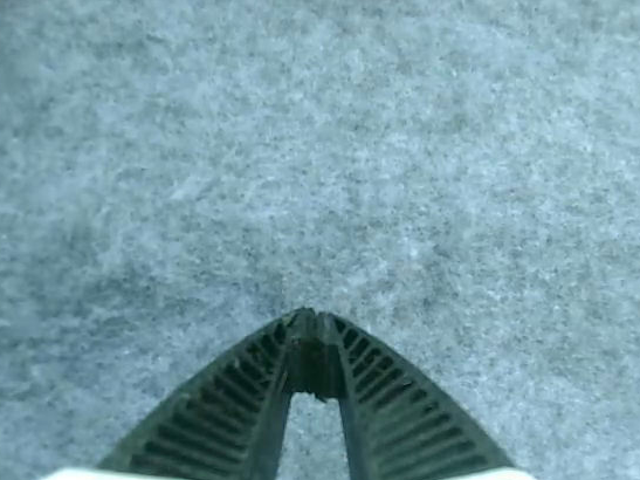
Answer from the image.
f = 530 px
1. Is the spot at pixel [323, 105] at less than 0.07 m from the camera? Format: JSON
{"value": false}
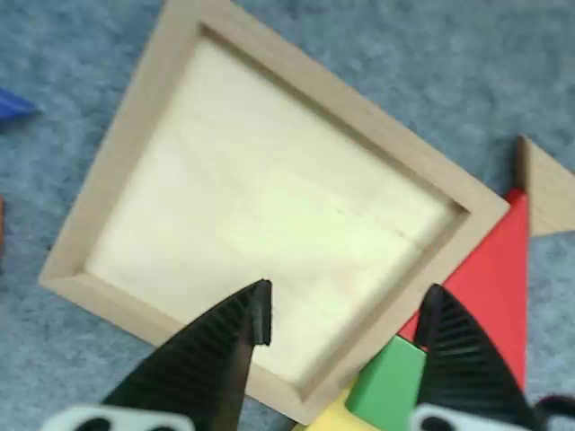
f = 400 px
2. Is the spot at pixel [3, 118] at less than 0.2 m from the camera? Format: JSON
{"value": true}
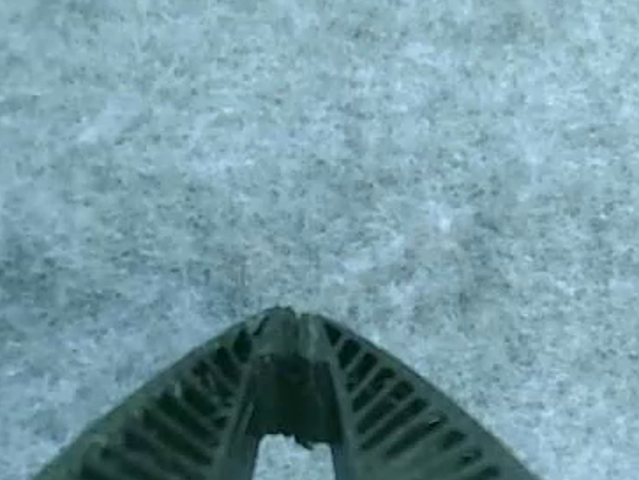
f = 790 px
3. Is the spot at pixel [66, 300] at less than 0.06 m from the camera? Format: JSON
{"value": false}
